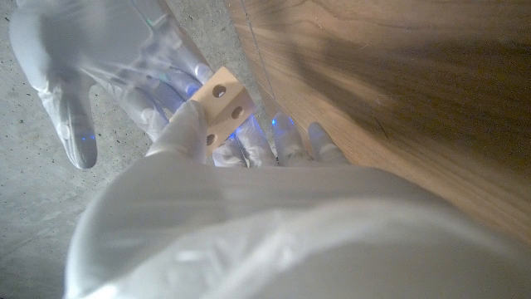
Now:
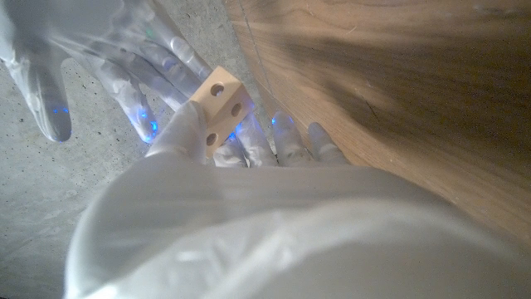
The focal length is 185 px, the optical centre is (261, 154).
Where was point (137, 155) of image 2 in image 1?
[137, 157]
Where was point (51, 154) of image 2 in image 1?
[51, 155]
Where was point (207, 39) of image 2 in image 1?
[210, 42]
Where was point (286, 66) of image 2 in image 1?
[291, 73]
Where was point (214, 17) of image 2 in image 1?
[217, 20]
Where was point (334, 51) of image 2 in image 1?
[343, 66]
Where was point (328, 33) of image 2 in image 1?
[337, 47]
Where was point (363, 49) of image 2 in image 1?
[374, 67]
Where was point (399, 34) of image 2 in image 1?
[414, 57]
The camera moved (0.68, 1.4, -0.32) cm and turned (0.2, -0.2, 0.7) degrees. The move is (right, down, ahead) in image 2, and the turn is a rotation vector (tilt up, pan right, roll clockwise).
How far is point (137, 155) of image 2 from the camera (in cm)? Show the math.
Match in image 1: (137, 157)
Lens distortion: small
Corrected for the turn = (137, 157) rotated by (-0.2, 0.2, -0.7) degrees = (138, 159)
Shift in y = 159 - 155 = 4 px, too small to triangulate
Depth by eye: about 73.1 cm
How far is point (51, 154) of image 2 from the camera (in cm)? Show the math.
Match in image 1: (51, 155)
Lens distortion: small
Corrected for the turn = (51, 155) rotated by (-0.2, 0.2, -0.7) degrees = (52, 158)
Shift in y = 158 - 154 = 4 px, too small to triangulate
Depth by eye: about 63.3 cm
